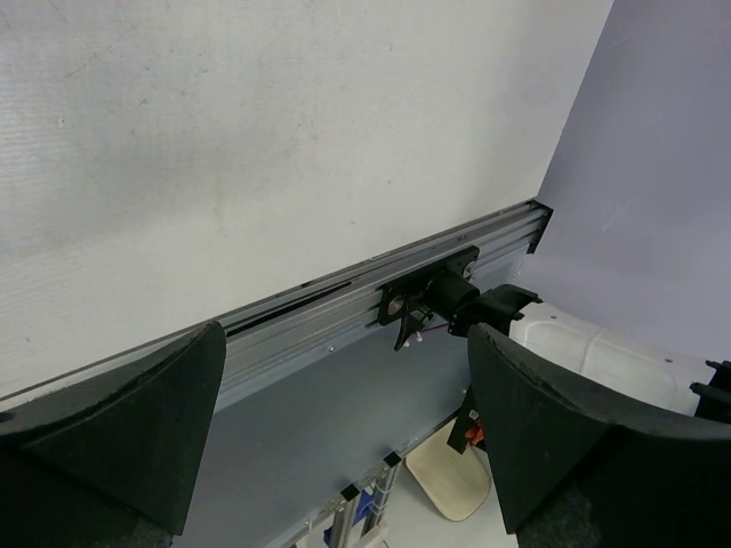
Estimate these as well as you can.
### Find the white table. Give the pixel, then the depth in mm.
(287, 137), 355 mm

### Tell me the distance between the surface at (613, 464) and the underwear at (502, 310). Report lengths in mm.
Underwear not found.

